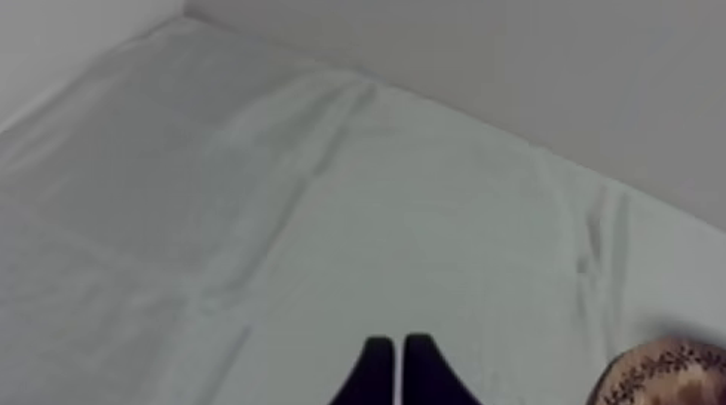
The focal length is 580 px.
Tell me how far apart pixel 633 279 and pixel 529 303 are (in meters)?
0.13

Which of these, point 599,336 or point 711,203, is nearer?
point 599,336

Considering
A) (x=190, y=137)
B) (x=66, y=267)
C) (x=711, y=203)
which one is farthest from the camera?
(x=711, y=203)

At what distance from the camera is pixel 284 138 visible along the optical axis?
20.00 inches

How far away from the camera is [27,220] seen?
36.3 centimetres

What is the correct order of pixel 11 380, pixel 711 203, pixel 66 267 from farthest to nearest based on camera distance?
pixel 711 203 → pixel 66 267 → pixel 11 380

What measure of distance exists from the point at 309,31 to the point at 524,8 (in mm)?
242

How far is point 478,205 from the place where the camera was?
1.639ft

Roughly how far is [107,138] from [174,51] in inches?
7.08

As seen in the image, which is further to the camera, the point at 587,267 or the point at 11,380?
the point at 587,267

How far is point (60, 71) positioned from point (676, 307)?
2.034ft

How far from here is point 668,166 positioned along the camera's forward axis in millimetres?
587

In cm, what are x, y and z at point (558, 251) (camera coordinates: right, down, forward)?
(16.9, 4.2, 47.6)

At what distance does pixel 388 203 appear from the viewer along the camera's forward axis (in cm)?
46.9

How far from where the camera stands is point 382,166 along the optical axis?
1.671ft

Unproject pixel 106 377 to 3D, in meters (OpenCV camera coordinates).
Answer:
(-0.145, 0.097, 0.289)

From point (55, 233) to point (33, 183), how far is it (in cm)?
6.3

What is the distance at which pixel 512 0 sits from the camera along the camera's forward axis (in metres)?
0.55

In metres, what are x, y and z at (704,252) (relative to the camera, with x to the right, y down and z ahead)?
(0.372, 0.052, 0.545)

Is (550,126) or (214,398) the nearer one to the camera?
(214,398)

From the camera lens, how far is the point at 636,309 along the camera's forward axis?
1.453 ft

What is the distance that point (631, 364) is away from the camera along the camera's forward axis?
1.237ft

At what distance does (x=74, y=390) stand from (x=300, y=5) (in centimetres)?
48.5
